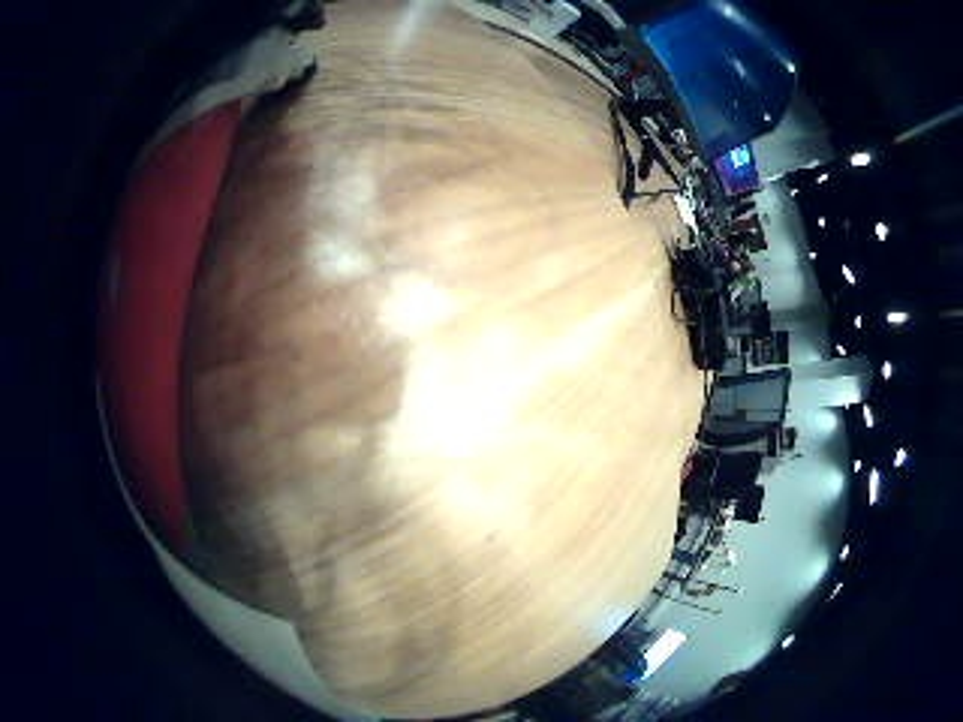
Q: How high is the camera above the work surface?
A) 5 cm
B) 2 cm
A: A
